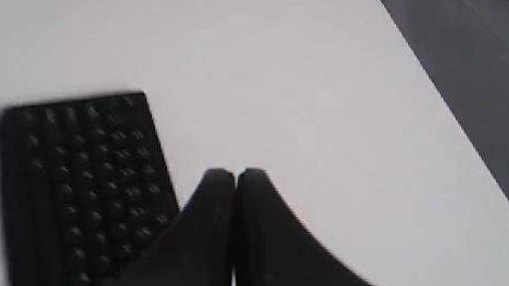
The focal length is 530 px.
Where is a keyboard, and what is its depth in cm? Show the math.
Position in the image: (88, 196)
Opposite edges: (4, 219), (175, 197)
Size in the image = sqrt((175 - 4)**2 + (219 - 197)**2) = 172 px
Physical size ~ 14.6 cm
Depth = focal length * physical size / size in the image = 530 * 14.6 / 172 = 45.0 cm
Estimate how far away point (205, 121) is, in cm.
58.2
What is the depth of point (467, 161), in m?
0.665
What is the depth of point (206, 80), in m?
0.616
